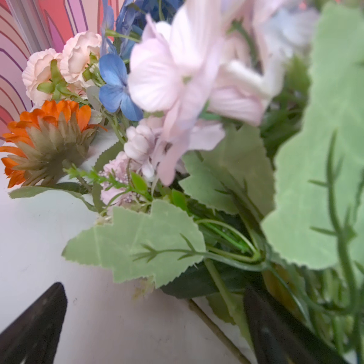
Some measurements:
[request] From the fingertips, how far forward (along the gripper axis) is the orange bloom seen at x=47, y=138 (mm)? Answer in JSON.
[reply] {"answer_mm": 119}
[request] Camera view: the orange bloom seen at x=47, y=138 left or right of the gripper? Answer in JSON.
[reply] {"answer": "left"}
